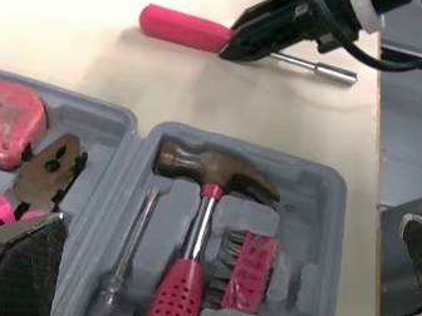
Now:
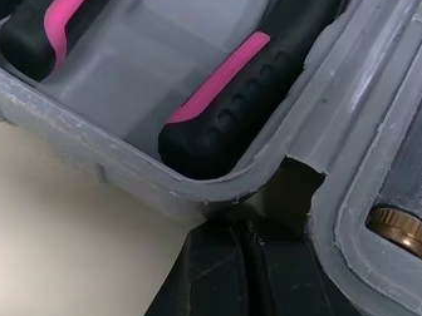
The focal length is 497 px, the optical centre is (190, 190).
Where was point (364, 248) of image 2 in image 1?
out of view
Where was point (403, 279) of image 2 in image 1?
out of view
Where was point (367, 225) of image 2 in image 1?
out of view
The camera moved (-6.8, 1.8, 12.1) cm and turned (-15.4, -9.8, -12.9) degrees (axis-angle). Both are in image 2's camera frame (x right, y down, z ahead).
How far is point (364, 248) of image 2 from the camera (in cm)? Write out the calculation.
In image 1: out of view, so can't triangulate
Estimated depth: about 7.9 cm
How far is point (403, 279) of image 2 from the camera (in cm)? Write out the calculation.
In image 1: out of view, so can't triangulate
Estimated depth: about 7.8 cm
